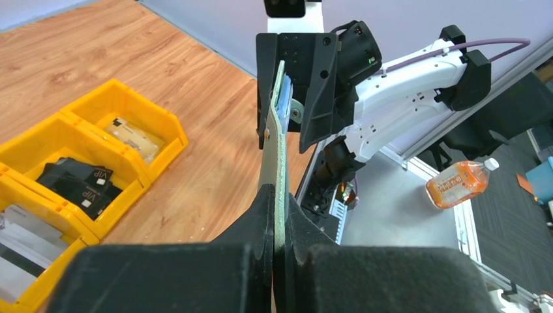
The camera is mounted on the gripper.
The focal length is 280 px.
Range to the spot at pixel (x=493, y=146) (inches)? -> Around 83.2 in.
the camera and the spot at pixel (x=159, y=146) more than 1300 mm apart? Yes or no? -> No.
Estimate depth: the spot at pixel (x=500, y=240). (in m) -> Maybe 2.429 m.
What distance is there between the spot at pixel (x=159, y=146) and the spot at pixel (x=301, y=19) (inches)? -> approx 16.1 in
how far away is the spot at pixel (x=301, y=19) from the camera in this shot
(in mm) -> Maybe 285 mm.
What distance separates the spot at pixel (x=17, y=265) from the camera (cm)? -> Approximately 37.2 cm.
